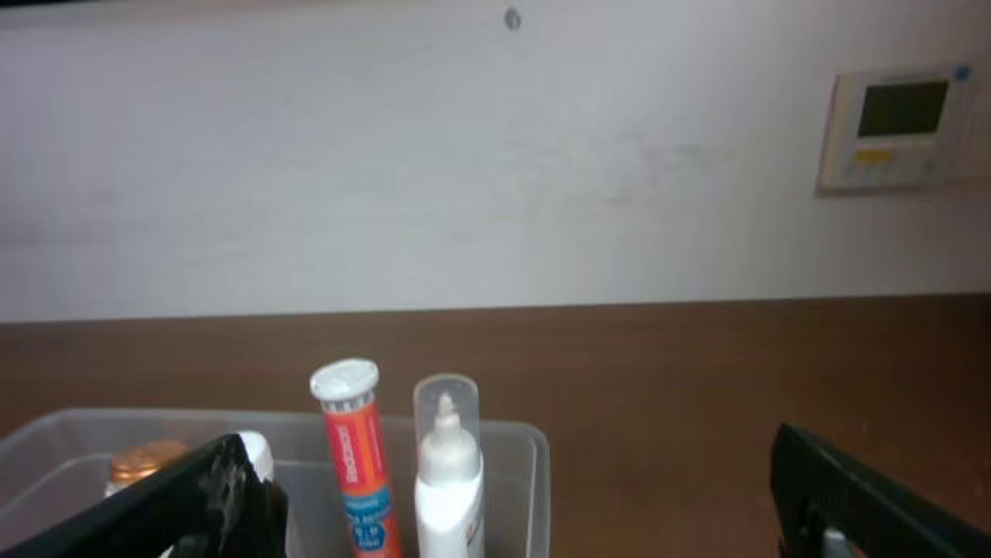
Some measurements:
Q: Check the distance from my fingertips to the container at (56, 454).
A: 35.6 centimeters
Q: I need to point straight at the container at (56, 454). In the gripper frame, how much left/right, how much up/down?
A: left: 27.3 centimeters, down: 16.0 centimeters
